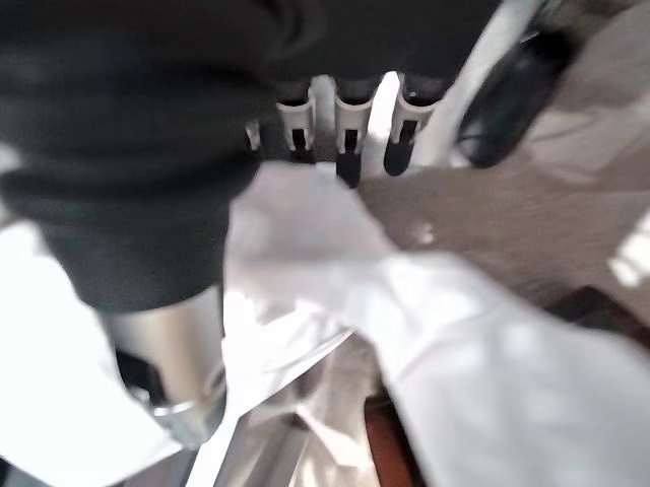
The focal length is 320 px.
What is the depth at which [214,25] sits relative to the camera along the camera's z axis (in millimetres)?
45

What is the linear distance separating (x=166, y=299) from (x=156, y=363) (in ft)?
0.06

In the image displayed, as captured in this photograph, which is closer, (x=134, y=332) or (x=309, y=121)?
(x=134, y=332)

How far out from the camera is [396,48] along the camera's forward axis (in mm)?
74

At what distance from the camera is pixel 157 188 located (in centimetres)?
5.5

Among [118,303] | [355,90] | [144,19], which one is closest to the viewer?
[144,19]

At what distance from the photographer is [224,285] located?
8.0 centimetres

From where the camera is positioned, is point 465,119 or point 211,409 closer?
point 211,409

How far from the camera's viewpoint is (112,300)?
0.07 metres

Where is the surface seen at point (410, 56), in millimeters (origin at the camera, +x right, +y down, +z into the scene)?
(24, -49, 78)

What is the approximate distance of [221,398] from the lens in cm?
9.1

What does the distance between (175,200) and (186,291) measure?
2.2cm

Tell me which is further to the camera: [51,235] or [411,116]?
[411,116]

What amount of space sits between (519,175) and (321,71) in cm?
49.1

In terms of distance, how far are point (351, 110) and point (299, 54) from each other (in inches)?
3.19

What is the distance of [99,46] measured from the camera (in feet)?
0.13

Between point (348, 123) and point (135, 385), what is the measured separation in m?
0.14

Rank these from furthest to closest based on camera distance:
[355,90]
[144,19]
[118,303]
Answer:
[355,90], [118,303], [144,19]

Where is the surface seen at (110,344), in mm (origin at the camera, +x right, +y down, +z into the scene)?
(-46, 20, 74)

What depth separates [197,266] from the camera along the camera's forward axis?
2.71 inches

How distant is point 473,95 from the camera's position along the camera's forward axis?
1.411 feet

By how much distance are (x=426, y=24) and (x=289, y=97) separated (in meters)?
0.07

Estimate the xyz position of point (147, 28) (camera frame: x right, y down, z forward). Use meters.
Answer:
(-0.020, -0.029, 0.040)
